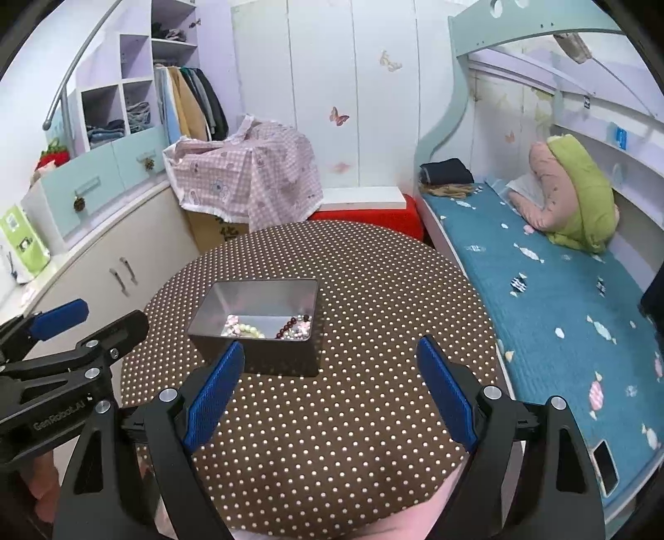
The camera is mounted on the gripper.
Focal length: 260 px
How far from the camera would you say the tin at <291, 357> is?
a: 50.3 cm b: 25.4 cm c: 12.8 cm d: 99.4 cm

b

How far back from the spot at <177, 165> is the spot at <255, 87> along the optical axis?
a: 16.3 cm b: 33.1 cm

b

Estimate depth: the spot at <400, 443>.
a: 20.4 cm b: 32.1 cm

a

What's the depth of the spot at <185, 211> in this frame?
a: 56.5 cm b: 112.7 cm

b

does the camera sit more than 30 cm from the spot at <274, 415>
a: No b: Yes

a

